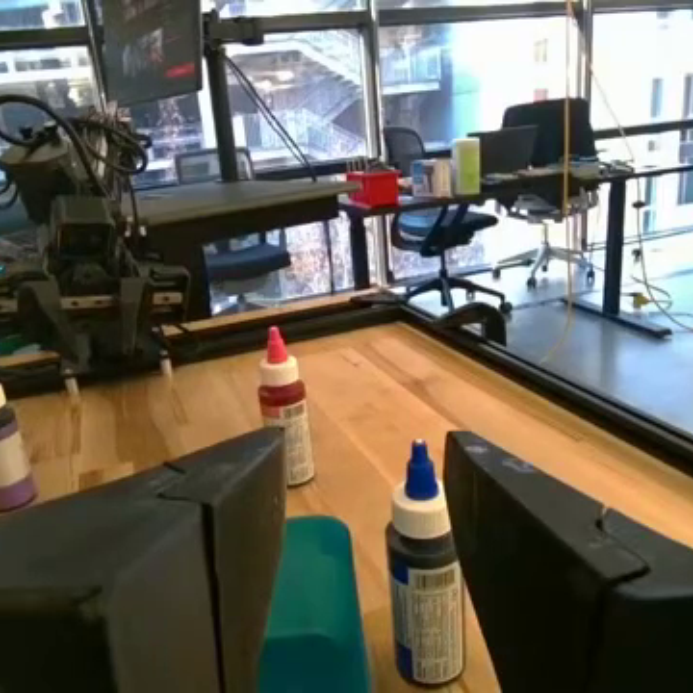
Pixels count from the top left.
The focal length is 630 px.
Cropping in from just one edge, from which edge, top or bottom, would the pink-topped bottle at x=283, y=387 survive longer than the blue-topped bottle at x=424, y=568? -> bottom
Seen from the camera, does reaching the pink-topped bottle at x=283, y=387 from its left put the hand between the blue-topped bottle at x=424, y=568 and the pink-topped bottle at x=283, y=387? -> no
Which of the blue-topped bottle at x=424, y=568 or the pink-topped bottle at x=283, y=387 could the wrist camera touch with a longer straight move? -> the pink-topped bottle
